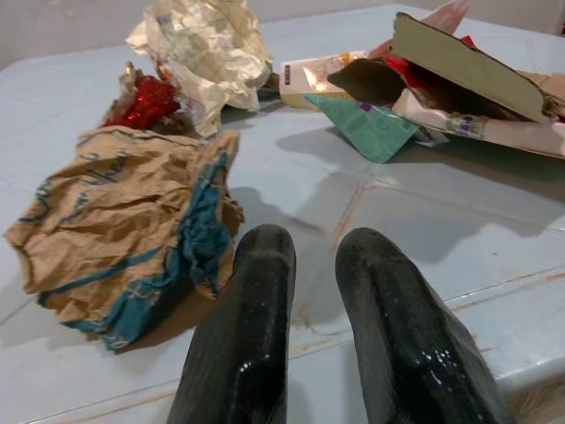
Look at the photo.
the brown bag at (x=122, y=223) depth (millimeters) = 145
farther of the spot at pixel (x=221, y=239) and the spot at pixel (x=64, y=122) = spot at pixel (x=64, y=122)
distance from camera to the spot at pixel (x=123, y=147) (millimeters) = 183
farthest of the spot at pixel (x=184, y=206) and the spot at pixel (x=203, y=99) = spot at pixel (x=203, y=99)
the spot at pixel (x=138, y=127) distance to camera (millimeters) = 275
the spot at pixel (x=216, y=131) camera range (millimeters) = 292
